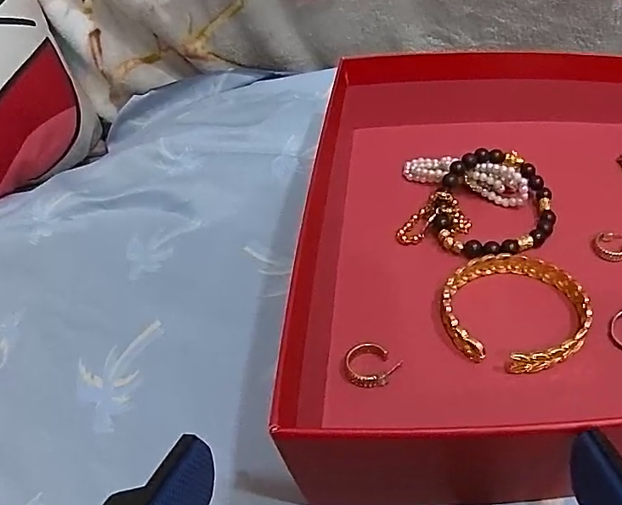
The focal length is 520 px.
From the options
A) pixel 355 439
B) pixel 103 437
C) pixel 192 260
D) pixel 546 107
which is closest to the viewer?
pixel 355 439

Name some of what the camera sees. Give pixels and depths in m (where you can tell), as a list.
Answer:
- gold bangle (516, 310)
- light blue satin sheet (49, 334): 0.233 m
- dark bead bracelet (545, 223)
- pearl strand (430, 166)
- hoop earring (364, 362)
- small ring (610, 248)

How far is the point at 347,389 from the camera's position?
0.180 meters

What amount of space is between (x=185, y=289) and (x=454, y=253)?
126 mm

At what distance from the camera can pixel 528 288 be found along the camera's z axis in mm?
202

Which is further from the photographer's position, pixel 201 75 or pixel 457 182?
pixel 201 75

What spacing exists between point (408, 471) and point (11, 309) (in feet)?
0.766

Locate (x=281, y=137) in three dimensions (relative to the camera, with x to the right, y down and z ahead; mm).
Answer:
(-20, -74, 330)

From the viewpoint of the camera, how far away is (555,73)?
27.6cm

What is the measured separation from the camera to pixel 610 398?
0.156 m

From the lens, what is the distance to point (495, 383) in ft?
0.562

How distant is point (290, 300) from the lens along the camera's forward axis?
0.493 feet

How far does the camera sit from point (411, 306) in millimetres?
205

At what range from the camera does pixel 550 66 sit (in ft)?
0.903

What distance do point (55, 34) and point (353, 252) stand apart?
1.379ft

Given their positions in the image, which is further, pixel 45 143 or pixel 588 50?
pixel 45 143

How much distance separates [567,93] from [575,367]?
191 mm

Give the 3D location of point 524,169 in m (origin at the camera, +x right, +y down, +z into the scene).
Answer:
(0.106, -0.043, 0.244)
